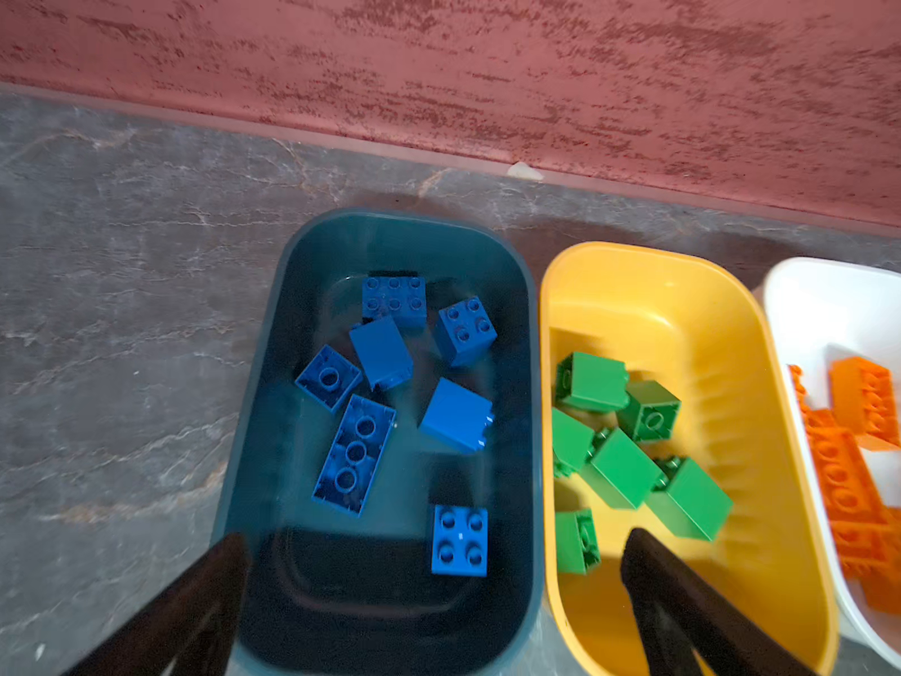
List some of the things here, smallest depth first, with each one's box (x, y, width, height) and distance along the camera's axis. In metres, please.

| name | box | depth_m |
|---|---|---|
| blue toy brick | [431, 505, 57, 72] | 0.217 |
| green toy brick | [555, 509, 45, 66] | 0.230 |
| dark blue bin | [213, 210, 330, 465] | 0.234 |
| blue toy brick | [313, 395, 83, 121] | 0.241 |
| green toy brick | [646, 456, 87, 85] | 0.247 |
| green toy brick | [579, 428, 85, 81] | 0.248 |
| blue toy brick | [420, 378, 74, 75] | 0.248 |
| green toy brick | [552, 407, 43, 70] | 0.252 |
| blue toy brick | [350, 315, 63, 75] | 0.255 |
| orange toy brick | [807, 425, 79, 99] | 0.258 |
| blue toy brick | [434, 297, 63, 71] | 0.261 |
| blue toy brick | [296, 345, 66, 68] | 0.263 |
| green toy brick | [556, 352, 73, 60] | 0.267 |
| green toy brick | [617, 381, 64, 61] | 0.276 |
| blue toy brick | [362, 277, 65, 51] | 0.285 |
| yellow bin | [540, 242, 298, 434] | 0.314 |

